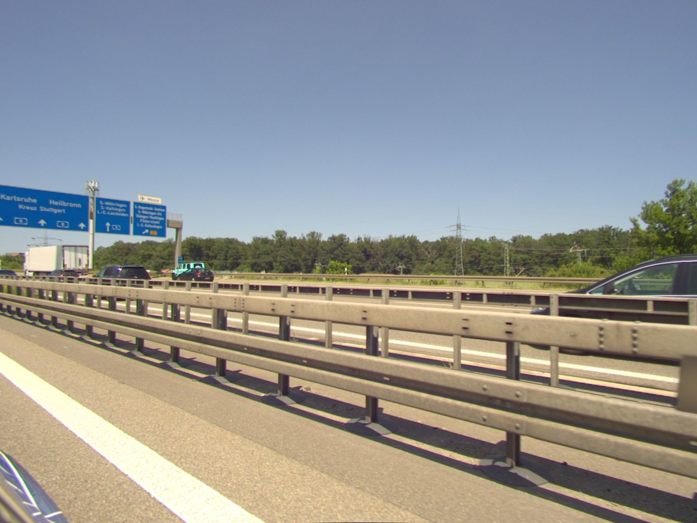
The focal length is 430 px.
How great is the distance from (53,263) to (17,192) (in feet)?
29.5

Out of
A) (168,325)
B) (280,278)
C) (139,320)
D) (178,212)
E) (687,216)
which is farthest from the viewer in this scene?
(178,212)

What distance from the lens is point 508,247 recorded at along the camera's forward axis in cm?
5906

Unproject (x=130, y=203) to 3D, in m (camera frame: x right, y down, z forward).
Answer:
(-27.13, -7.00, 55.15)

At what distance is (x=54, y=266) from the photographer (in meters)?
52.4

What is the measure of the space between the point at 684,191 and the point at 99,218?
56.8 meters

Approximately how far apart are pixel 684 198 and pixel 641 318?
29860 millimetres

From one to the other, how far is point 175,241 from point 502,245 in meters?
45.2

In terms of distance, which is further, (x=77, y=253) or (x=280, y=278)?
(x=77, y=253)

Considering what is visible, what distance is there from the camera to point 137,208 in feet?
184

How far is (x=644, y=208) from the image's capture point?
26944 millimetres

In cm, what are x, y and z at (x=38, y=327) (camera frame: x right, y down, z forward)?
(-809, 168, 1167)

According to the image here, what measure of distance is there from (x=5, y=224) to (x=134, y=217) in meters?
12.8

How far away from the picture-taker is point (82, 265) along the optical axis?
49776 mm

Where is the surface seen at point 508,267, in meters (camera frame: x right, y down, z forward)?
(21.80, 0.82, 58.66)

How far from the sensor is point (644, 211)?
87.7 feet

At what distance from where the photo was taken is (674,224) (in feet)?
82.7

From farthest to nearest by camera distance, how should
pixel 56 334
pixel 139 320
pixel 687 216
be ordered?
pixel 687 216
pixel 139 320
pixel 56 334

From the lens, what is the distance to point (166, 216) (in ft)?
199

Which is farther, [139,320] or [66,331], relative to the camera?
[139,320]

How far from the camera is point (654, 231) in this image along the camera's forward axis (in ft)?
84.5

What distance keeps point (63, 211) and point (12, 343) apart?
48800 mm

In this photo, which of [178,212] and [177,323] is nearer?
[177,323]
